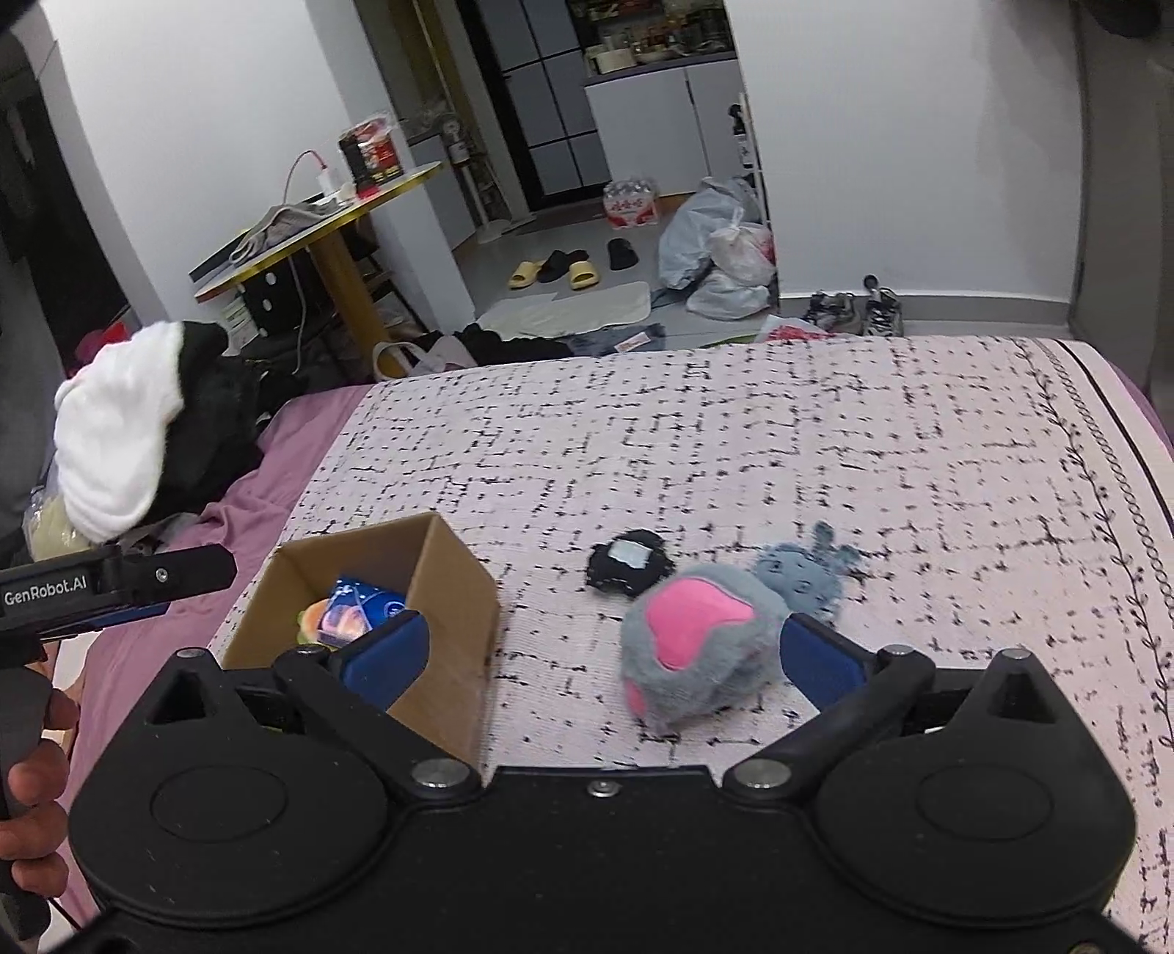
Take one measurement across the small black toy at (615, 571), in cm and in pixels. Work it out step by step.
True size: about 5.8 cm
Edge pixels: (587, 583), (665, 550)
Size in pixels = sqrt((665 - 587)^2 + (583 - 550)^2) = 85 px
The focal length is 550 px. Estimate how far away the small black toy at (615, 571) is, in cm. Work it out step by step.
Distance from the camera = focal length * true size / size in pixels = 550 * 5.8 / 85 = 37.5 cm
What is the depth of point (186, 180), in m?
1.132
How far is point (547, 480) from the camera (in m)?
0.490
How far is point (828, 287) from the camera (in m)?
1.354
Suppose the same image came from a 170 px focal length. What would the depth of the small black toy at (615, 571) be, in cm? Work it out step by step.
Distance from the camera = focal length * true size / size in pixels = 170 * 5.8 / 85 = 11.6 cm
